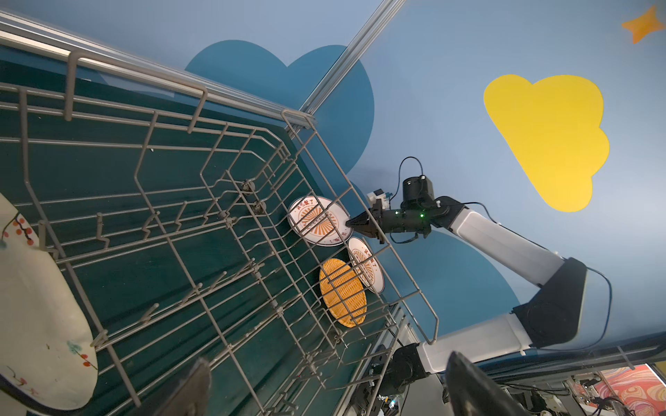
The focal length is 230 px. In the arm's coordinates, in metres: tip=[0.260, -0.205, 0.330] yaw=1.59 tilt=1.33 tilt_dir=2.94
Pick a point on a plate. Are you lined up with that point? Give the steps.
Plate: at (52, 334)
Spot straight below the gripper: below the picture
Gap right in the picture: about -0.111 m
Gap up in the picture: about 0.060 m
Picture right, in the arm's axes = (cos(yaw), sin(yaw)) = (cos(1.59), sin(1.59)) = (-0.019, 1.000)
Picture up, in the arm's axes = (-sin(yaw), cos(yaw)) = (-1.000, -0.019)
Move = gap right * picture right + gap up * picture up = -0.111 * (-0.019, 1.000) + 0.060 * (-1.000, -0.019) = (-0.058, -0.112) m
Goal = tip + move = (0.260, -0.205) + (-0.058, -0.112) = (0.202, -0.317) m
Length of the move = sqrt((-0.058)^2 + (-0.112)^2) = 0.126 m
Lined up (within 0.02 m)? 0.126 >= 0.02, so no
